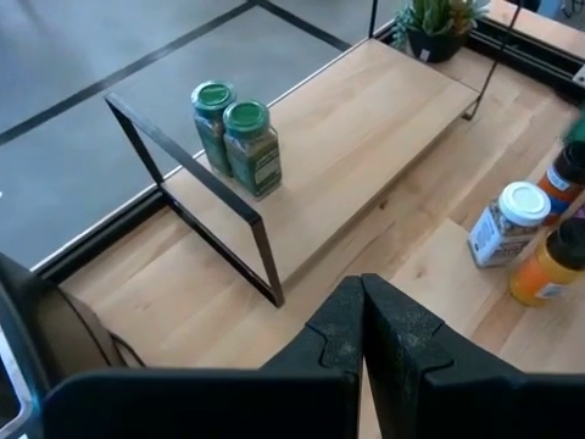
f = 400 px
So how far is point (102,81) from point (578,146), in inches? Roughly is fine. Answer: 78 in
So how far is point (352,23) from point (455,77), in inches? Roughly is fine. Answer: 65 in
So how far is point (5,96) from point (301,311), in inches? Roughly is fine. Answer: 80 in
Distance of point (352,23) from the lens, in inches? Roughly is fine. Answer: Depth: 81 in.
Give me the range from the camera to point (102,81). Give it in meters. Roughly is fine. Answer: 1.88 m.
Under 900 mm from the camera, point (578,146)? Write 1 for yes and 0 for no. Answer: 1
